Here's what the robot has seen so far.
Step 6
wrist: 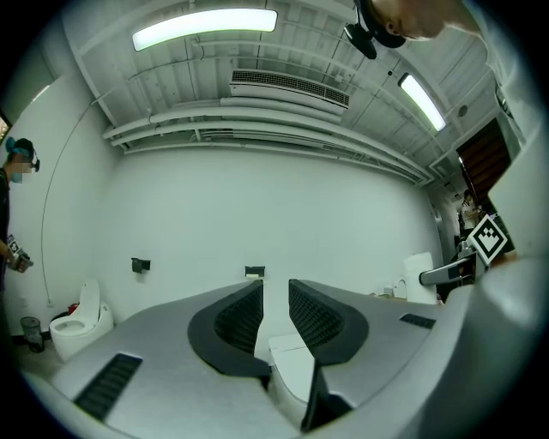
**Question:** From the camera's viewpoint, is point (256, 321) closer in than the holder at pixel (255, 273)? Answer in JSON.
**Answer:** {"answer": true}

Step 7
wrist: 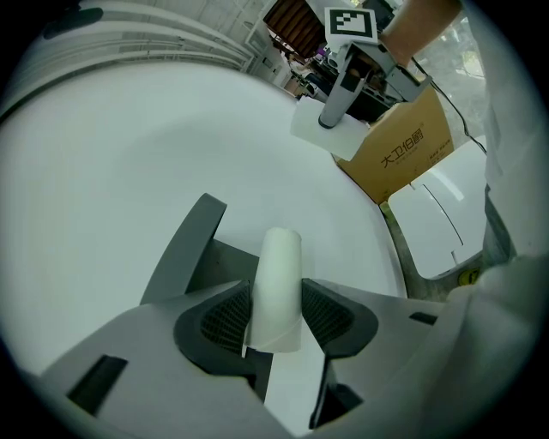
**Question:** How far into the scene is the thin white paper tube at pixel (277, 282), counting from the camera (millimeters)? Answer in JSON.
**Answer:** {"answer_mm": 95}

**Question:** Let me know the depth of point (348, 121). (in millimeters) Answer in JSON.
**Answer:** {"answer_mm": 147}

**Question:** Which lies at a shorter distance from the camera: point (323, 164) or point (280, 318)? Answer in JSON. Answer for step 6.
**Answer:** {"answer": "point (280, 318)"}

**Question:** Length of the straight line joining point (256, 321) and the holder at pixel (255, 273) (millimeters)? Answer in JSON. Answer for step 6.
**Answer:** {"answer_mm": 1149}

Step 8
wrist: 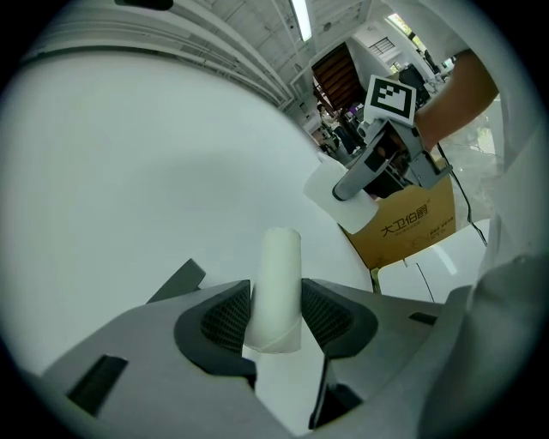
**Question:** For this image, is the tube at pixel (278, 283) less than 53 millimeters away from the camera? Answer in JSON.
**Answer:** {"answer": false}

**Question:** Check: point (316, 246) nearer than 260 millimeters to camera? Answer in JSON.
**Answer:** {"answer": false}

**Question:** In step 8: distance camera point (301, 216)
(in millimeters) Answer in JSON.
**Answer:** {"answer_mm": 501}

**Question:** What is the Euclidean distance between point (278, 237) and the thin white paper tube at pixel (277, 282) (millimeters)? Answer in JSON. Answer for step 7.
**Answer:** {"answer_mm": 38}

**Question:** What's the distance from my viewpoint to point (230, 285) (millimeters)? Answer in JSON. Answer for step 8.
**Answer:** {"answer_mm": 81}

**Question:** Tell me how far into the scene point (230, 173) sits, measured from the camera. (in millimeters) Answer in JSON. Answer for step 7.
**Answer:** {"answer_mm": 244}

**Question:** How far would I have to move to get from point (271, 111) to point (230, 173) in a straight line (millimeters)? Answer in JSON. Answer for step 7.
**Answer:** {"answer_mm": 758}

